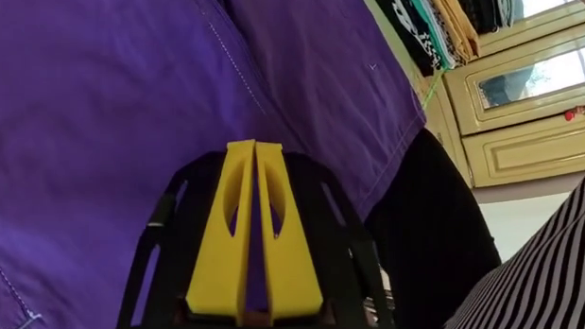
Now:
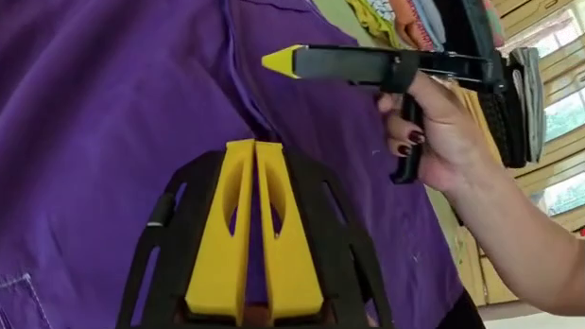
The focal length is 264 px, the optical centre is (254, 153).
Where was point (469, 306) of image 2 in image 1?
[440, 148]
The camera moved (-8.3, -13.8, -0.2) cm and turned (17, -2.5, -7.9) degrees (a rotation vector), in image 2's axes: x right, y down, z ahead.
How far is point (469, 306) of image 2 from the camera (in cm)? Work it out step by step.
In image 1: (440, 148)
Lens distortion: too large to triangulate
Depth by eye: about 33.6 cm
